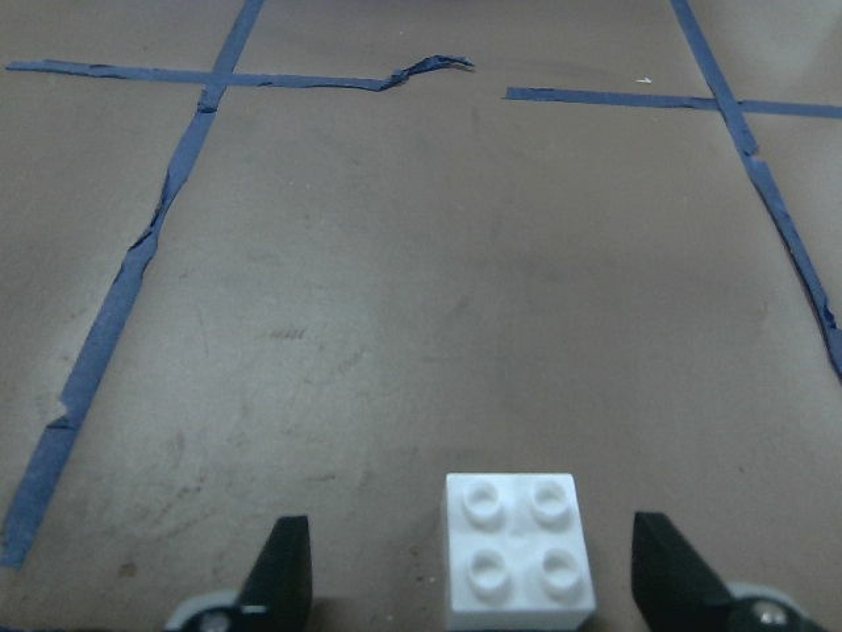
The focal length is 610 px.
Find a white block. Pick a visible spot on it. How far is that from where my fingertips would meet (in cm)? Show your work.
Where the fingertips would meet: at (469, 537), depth ≈ 16.0 cm
White block: at (519, 572), depth ≈ 13.7 cm
Forward = object depth - fingertip depth = 13.7 - 16.0 = -2.3 cm
Right of the fingertips ≈ 0.9 cm
Down from the fingertips ≈ -0.1 cm
Total distance = √(forward² + right² + down²) = √((-2.3)² + 0.9² + (-0.1)²) = 2.5 cm
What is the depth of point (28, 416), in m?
0.178
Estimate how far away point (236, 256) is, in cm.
22.0
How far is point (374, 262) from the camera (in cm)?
22.1
